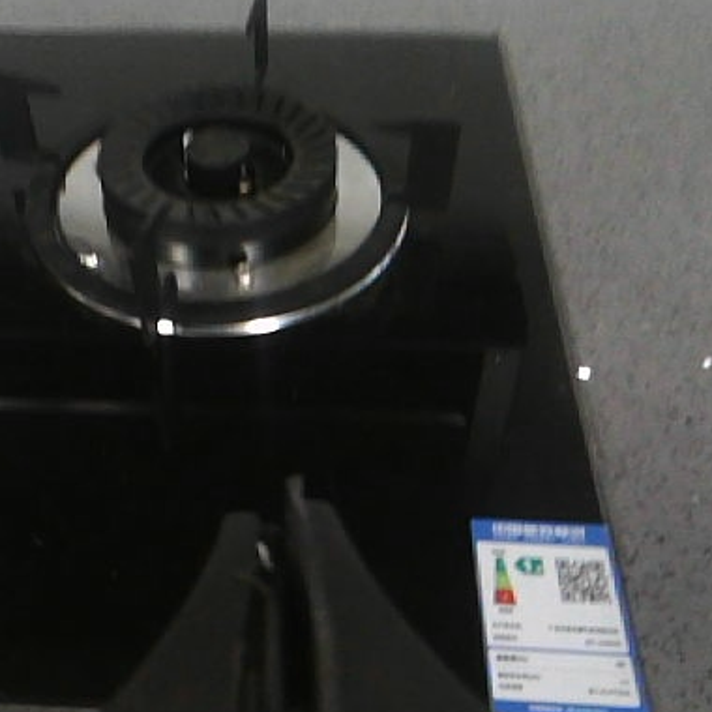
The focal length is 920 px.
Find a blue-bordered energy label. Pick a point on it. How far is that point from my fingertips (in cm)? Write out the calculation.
Where the fingertips would meet: at (287, 581), depth ≈ 11.7 cm
Blue-bordered energy label: at (555, 645), depth ≈ 28.8 cm
Forward = object depth − fingertip depth = 28.8 − 11.7 = 17.1 cm
Right of the fingertips ≈ 8.8 cm
Down from the fingertips ≈ 6.6 cm
Straight-line distance = √(forward² + right² + down²) = √(17.1² + 8.8² + 6.6²) = 20.3 cm
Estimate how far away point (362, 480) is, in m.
0.332
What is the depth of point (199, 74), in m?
0.525
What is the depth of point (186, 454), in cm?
34.1
